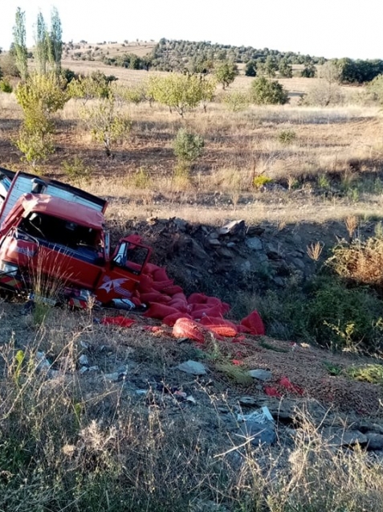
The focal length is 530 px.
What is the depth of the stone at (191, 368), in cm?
556.6
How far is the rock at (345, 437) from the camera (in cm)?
433.6
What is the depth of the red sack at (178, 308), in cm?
931.2
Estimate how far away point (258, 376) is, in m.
5.551
